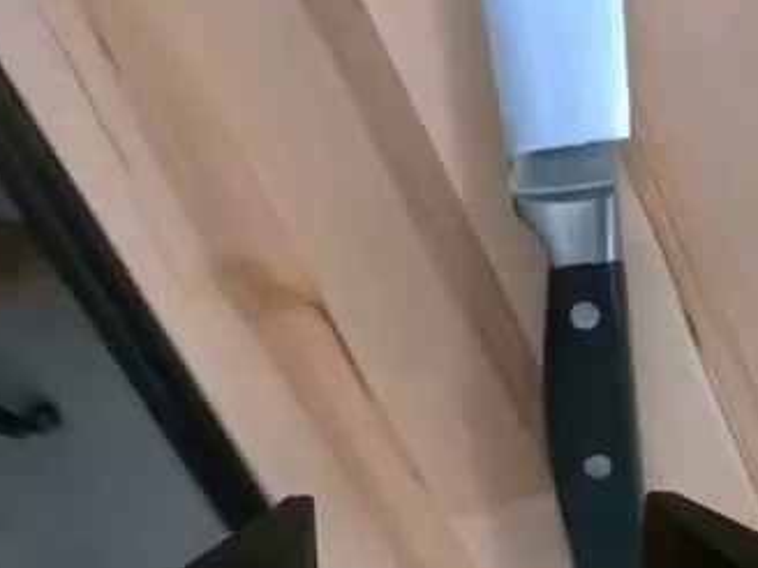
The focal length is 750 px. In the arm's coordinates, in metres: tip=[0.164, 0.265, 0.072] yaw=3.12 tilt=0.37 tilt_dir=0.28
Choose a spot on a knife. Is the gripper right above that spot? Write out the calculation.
Knife: pixel (585, 368)
Where the gripper would land: (580, 346)
Offset right in the picture ~ 0.001 m
Offset up in the picture ~ -0.005 m
Picture right, in the arm's axes = (cos(yaw), sin(yaw)) = (cos(3.12), sin(3.12)) = (-1.000, 0.022)
Picture up, in the arm's axes = (-sin(yaw), cos(yaw)) = (-0.022, -1.000)
Move = offset right * picture right + offset up * picture up = 0.001 * (-1.000, 0.022) + (-0.005) * (-0.022, -1.000) = (-0.001, 0.005) m
New position = tip + move = (0.164, 0.265) + (-0.001, 0.005) = (0.163, 0.270) m
Length of the move = sqrt((-0.001)**2 + 0.005**2) = 0.005 m
Lined up (within 0.02 m)? 0.005 < 0.02, so yes
